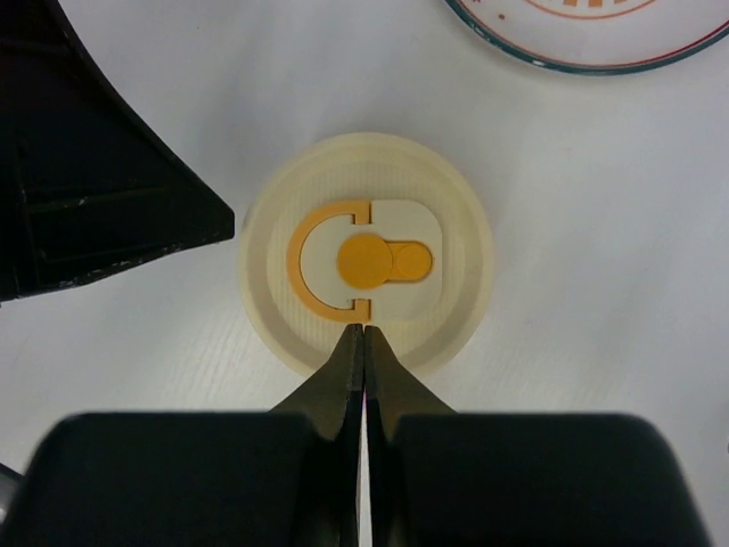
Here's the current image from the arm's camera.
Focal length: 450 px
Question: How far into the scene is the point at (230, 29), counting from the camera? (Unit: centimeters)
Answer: Maybe 27 cm.

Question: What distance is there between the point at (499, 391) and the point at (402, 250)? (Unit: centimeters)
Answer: It comes to 11 cm.

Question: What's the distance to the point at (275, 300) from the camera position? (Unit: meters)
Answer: 0.20 m.

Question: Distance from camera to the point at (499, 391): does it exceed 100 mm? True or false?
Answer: True.

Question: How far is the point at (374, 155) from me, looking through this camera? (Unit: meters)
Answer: About 0.20 m from the camera.

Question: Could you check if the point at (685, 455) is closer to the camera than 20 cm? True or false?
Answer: False.

